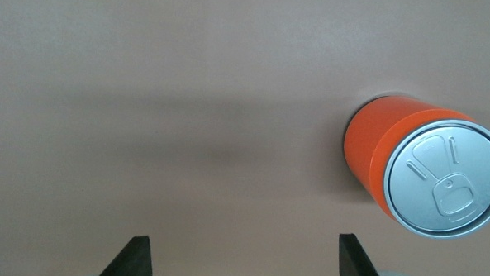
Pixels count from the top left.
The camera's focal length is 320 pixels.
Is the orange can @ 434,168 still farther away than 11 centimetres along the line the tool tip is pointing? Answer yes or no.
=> yes
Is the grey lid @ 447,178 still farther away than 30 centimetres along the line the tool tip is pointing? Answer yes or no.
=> no
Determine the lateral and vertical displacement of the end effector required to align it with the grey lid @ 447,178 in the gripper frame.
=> Go 25.1 centimetres to the right and 4.3 centimetres down.
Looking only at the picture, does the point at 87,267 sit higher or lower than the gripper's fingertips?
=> The point at 87,267 is lower in the picture.
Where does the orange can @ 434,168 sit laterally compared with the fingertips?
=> About 23.3 centimetres to the right, I think.
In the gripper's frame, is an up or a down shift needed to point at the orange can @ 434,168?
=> Move down.
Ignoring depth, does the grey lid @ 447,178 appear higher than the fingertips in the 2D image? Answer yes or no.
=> Yes.
